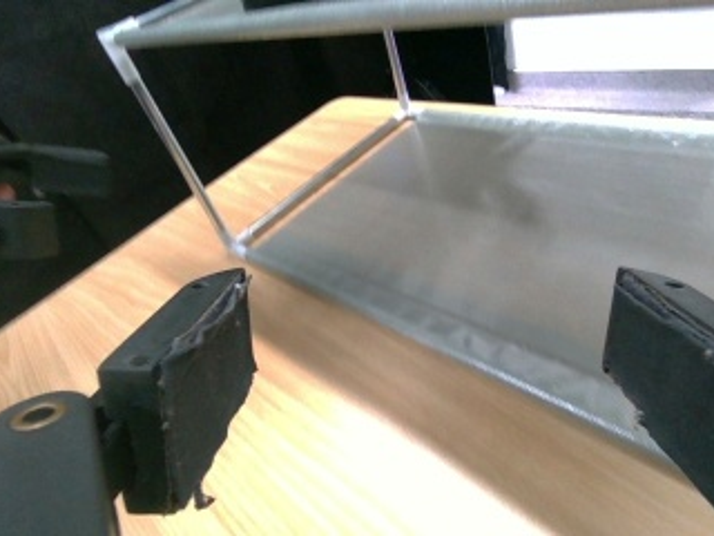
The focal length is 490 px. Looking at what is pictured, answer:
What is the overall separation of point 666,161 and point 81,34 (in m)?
1.244

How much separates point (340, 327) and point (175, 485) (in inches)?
10.71

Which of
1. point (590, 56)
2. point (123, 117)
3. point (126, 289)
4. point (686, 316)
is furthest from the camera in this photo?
point (590, 56)

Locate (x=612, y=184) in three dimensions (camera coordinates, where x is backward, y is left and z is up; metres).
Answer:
(-0.352, -0.192, 0.063)

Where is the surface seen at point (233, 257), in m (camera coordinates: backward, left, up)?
(-0.458, 0.114, 0.009)

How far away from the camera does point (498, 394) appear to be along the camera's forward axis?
0.851ft

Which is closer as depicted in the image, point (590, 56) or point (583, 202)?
point (583, 202)

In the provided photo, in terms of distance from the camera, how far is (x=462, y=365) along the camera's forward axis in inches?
11.08

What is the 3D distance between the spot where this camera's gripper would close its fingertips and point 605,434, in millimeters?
168

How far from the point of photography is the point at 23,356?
45.9cm

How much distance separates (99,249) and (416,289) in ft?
3.775

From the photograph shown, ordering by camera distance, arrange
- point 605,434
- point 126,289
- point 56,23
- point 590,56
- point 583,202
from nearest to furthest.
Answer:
point 605,434 < point 583,202 < point 126,289 < point 56,23 < point 590,56

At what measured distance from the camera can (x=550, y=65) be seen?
73.47 inches

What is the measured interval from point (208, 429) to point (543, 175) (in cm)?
37.2

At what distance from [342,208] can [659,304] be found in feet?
1.275

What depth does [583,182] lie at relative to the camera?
36.5 centimetres

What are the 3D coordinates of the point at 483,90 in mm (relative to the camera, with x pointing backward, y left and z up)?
(-1220, -324, 454)

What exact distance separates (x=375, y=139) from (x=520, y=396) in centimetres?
35.5

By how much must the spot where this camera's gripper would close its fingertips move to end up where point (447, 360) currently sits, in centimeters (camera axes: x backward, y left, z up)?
(-17.6, -3.8, -4.9)

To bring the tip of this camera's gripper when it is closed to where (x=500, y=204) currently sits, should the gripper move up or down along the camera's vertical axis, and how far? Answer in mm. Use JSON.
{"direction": "up", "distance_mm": 57}

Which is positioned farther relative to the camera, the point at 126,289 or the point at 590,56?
the point at 590,56

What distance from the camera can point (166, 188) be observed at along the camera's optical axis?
139.7 centimetres

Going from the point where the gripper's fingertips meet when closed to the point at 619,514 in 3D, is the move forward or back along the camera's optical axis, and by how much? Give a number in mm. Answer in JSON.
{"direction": "forward", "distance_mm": 86}

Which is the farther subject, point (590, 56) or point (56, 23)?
point (590, 56)

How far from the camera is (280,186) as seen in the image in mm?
539

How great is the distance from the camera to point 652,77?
1621mm

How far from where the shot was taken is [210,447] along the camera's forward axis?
0.256ft
